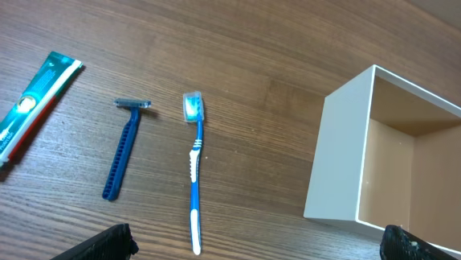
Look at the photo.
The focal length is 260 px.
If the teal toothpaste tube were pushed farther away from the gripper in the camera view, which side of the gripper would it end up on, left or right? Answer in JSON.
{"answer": "left"}

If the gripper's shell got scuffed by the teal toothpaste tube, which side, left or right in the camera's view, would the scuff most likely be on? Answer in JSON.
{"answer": "left"}

